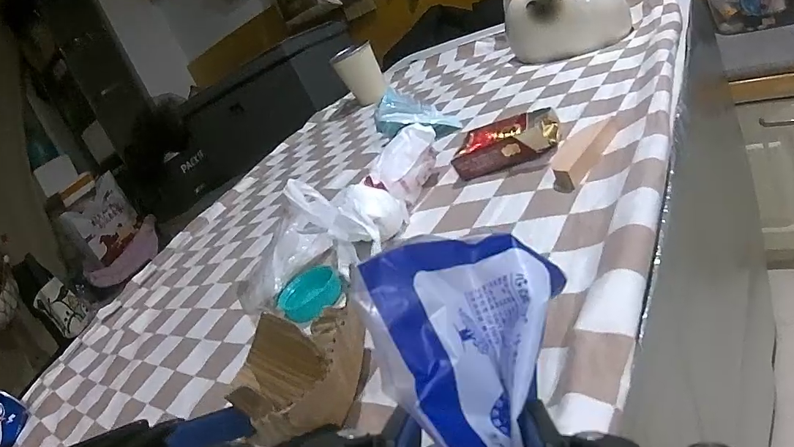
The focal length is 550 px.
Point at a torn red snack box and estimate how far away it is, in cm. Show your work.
Location: (509, 141)
Opposite edges: (452, 160), (560, 125)
Apparent size = √((560 − 452)² + (160 − 125)²) = 114 px
Actual size ≈ 9.6 cm
Distance from the camera = focal length × actual size / apparent size = 550 × 9.6 / 114 = 46.3 cm
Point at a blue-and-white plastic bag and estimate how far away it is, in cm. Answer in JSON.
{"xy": [453, 313], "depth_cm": 12.9}
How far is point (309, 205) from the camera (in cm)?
40.7
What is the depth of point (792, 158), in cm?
102.4
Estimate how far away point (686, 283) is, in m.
0.335
